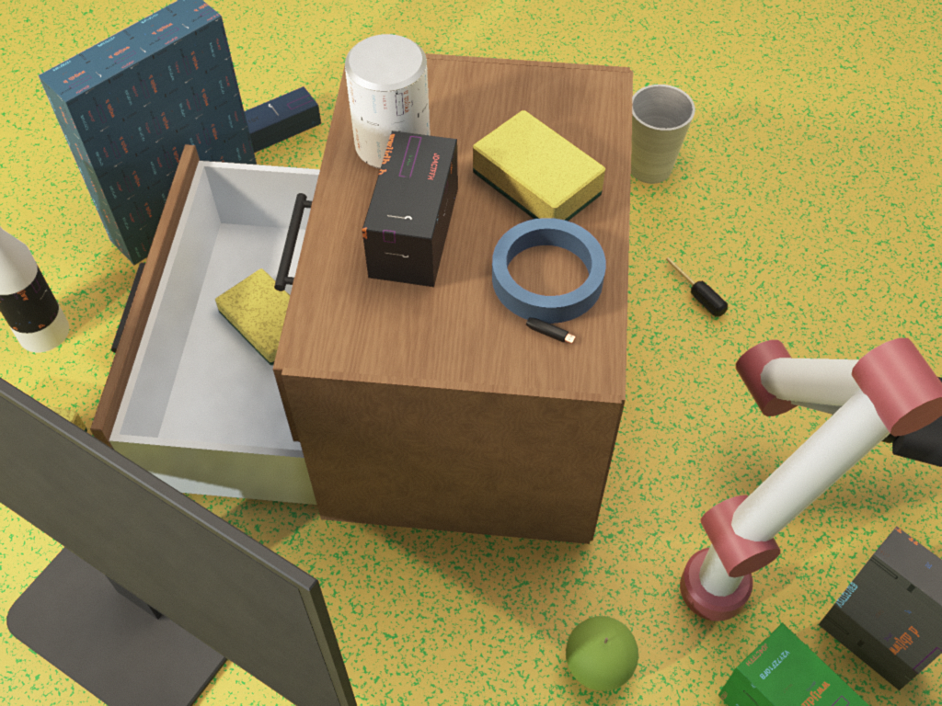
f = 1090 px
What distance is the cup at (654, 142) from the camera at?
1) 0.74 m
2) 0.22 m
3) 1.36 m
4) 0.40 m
3
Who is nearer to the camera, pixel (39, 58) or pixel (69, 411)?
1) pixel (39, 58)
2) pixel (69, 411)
2
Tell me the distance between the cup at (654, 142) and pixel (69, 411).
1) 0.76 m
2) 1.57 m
1
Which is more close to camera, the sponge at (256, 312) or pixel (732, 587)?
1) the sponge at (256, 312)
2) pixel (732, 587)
2
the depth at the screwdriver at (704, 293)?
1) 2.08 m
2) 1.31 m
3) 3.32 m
2
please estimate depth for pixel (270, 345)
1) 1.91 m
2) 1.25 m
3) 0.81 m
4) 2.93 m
2
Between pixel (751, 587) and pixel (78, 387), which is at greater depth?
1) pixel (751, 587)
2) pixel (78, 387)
2
